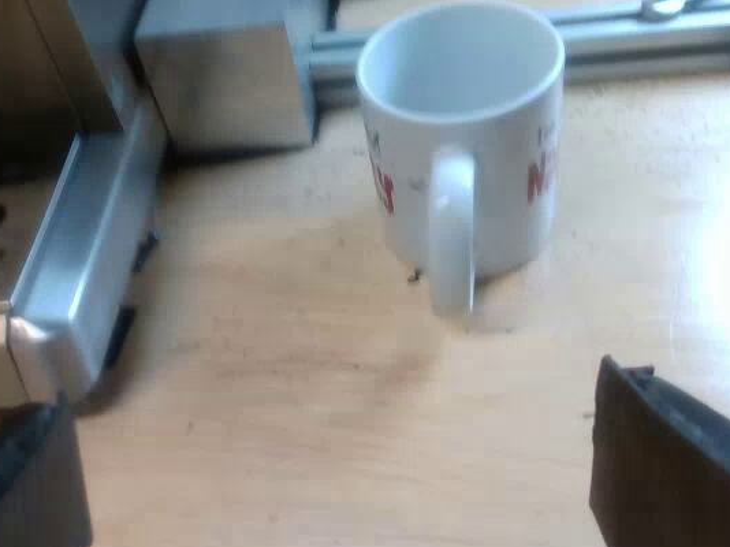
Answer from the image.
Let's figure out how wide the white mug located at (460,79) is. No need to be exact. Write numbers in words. Seventy-five millimetres
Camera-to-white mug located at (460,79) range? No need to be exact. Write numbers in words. Three hundred eighty millimetres
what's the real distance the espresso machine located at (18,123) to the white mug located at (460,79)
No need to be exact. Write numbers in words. Two hundred twelve millimetres
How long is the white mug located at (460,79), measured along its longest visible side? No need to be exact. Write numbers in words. One hundred eighteen millimetres
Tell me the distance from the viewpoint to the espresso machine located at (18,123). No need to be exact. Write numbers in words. Four hundred eight millimetres
